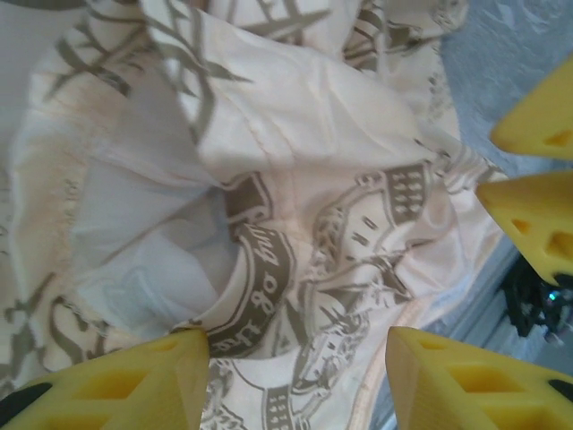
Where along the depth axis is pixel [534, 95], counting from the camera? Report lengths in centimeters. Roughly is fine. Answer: 11
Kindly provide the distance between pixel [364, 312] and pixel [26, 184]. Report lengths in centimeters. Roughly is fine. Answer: 17
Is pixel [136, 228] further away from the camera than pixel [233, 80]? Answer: Yes.
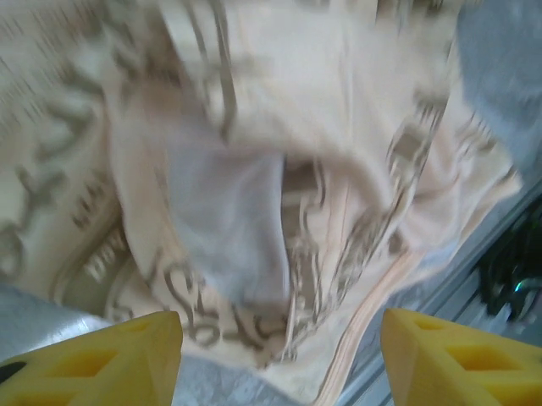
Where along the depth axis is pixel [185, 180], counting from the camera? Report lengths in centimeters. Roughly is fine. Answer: 12
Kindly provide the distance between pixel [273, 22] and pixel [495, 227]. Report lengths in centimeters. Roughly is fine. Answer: 35
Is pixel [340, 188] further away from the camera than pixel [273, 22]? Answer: Yes.
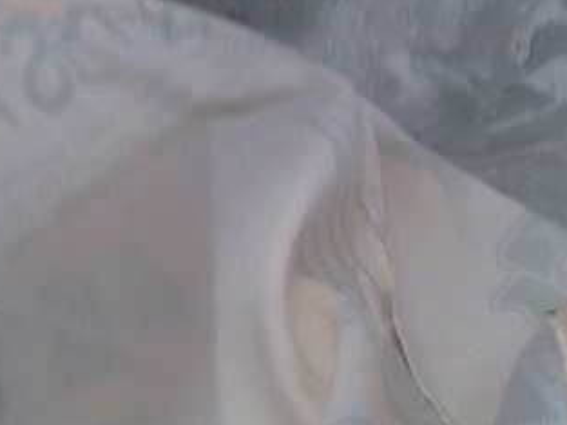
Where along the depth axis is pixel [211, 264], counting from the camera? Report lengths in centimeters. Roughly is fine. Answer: 21
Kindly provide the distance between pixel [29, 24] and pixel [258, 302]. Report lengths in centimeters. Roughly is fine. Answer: 10
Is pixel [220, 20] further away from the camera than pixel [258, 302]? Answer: Yes.
